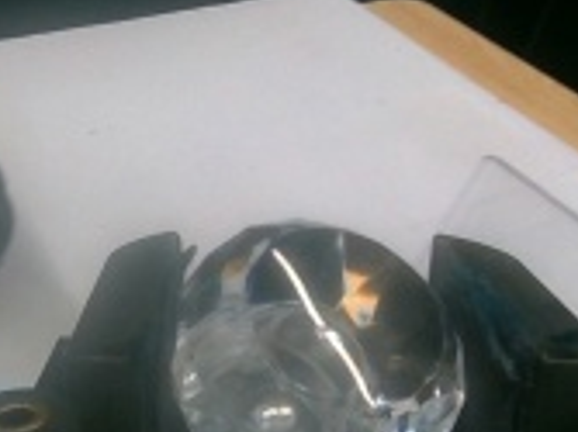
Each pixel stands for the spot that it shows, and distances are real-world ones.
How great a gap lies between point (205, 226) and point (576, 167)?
23.9 cm

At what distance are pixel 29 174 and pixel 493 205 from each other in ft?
0.780

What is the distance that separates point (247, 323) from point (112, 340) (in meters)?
0.018

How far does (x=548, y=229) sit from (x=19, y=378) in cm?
21.0

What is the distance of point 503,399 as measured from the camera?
0.268 feet

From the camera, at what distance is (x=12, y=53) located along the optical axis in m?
0.486

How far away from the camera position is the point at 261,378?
0.286 ft

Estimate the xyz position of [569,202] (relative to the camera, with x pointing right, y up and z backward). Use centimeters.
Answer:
(16.0, 0.7, -44.3)

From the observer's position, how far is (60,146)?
1.359 feet

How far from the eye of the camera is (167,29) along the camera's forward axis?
540 millimetres

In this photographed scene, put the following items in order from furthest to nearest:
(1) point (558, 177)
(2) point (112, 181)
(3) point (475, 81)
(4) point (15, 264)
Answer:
(3) point (475, 81) → (1) point (558, 177) → (2) point (112, 181) → (4) point (15, 264)

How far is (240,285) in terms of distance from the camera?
0.303 feet

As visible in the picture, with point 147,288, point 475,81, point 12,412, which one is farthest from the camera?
point 475,81

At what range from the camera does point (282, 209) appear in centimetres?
39.9

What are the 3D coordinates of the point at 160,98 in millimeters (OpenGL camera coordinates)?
(-80, 72, -469)

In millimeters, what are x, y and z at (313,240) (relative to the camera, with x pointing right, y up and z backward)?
(3, -3, -96)

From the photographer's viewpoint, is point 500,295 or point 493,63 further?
point 493,63

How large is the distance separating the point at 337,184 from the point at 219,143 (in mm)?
73

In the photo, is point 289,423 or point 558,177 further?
point 558,177

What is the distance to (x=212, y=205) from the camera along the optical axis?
393 mm

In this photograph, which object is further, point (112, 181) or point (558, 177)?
point (558, 177)

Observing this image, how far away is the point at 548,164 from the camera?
1.546 feet
